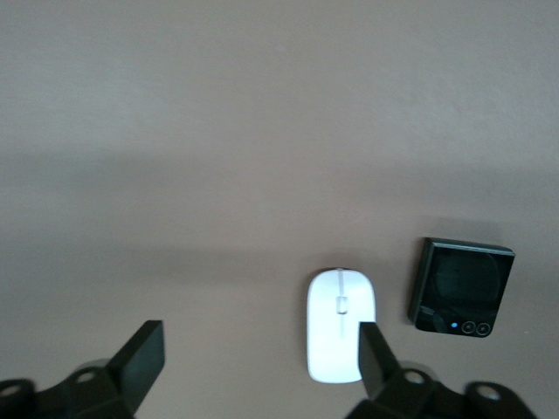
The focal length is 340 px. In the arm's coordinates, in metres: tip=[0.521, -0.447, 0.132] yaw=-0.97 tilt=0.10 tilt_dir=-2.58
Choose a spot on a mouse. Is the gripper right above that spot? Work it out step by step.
Mouse: at (341, 335)
Spot straight below the gripper: (271, 255)
Error right in the image ≈ 0.059 m
Error up in the image ≈ -0.065 m
Image right, in the arm's axes = (cos(yaw), sin(yaw)) = (cos(-0.97), sin(-0.97)) = (0.565, -0.825)
Image up, in the arm's axes = (-sin(yaw), cos(yaw)) = (0.825, 0.565)
Move = error right × image right + error up × image up = 0.059 × (0.565, -0.825) + (-0.065) × (0.825, 0.565) = (-0.020, -0.085) m
Target = tip + move = (0.521, -0.447) + (-0.020, -0.085) = (0.501, -0.532) m
Distance to move = √((-0.020)² + (-0.085)²) = 0.087 m
Lined up (within 0.02 m)? 0.087 ≥ 0.02, so no
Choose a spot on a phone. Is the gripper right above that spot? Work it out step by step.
Phone: at (462, 285)
Spot straight below the gripper: (271, 255)
Error right in the image ≈ 0.164 m
Error up in the image ≈ -0.025 m
Image right, in the arm's axes = (cos(yaw), sin(yaw)) = (cos(-0.97), sin(-0.97)) = (0.565, -0.825)
Image up, in the arm's axes = (-sin(yaw), cos(yaw)) = (0.825, 0.565)
Move = error right × image right + error up × image up = 0.164 × (0.565, -0.825) + (-0.025) × (0.825, 0.565) = (0.072, -0.149) m
Target = tip + move = (0.521, -0.447) + (0.072, -0.149) = (0.593, -0.596) m
Distance to move = √(0.072² + (-0.149)²) = 0.165 m
Lined up (within 0.02 m)? 0.165 ≥ 0.02, so no
